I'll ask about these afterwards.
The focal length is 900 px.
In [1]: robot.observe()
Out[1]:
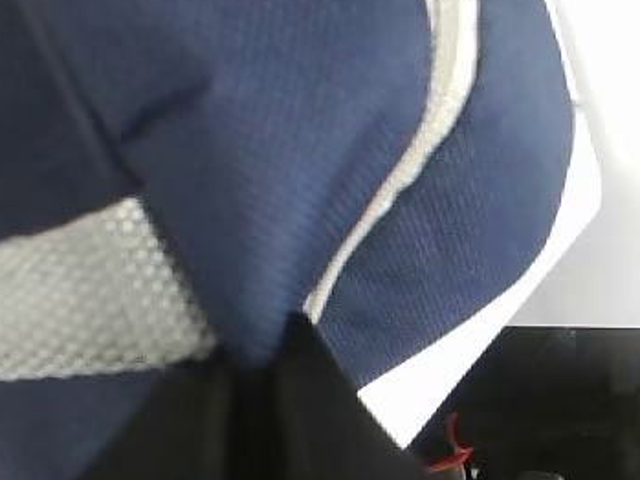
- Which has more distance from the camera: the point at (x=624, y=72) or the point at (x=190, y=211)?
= point at (x=624, y=72)
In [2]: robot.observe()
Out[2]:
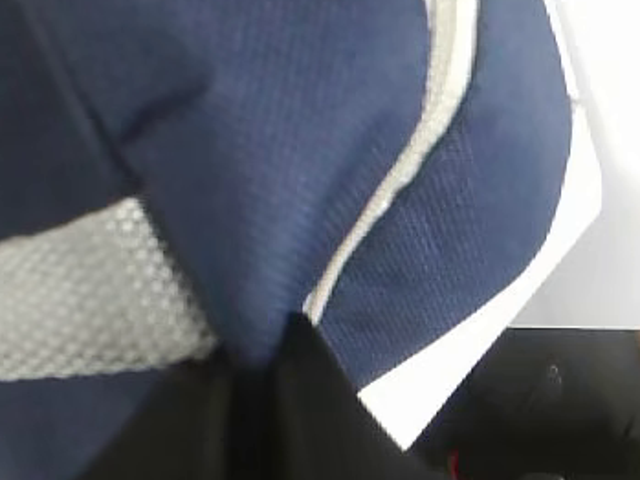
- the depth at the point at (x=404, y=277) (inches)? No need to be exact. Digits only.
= 5
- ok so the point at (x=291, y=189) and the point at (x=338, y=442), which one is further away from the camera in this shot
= point at (x=291, y=189)
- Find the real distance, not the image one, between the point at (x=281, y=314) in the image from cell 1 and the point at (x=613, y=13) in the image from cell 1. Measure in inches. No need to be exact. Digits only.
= 27
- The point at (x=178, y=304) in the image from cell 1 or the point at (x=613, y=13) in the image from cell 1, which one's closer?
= point at (x=178, y=304) in the image from cell 1
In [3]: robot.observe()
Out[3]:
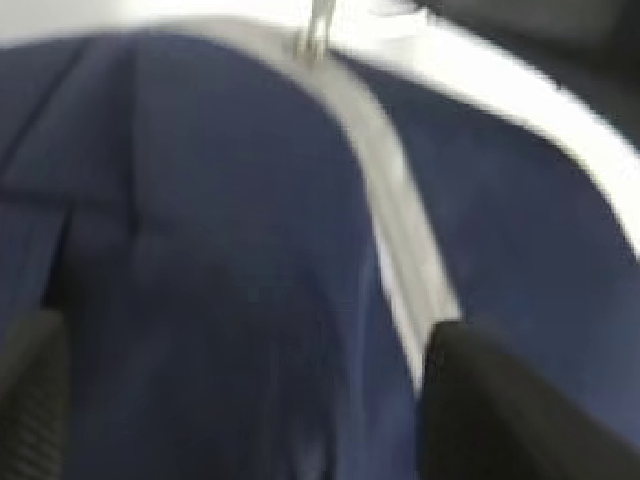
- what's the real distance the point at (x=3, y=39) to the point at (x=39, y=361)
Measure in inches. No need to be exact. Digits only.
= 9
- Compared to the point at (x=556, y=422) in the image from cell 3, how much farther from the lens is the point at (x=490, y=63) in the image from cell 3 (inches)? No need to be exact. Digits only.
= 18
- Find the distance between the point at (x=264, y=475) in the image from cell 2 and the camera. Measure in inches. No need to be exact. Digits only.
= 4
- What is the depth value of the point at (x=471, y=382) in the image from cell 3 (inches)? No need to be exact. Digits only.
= 4
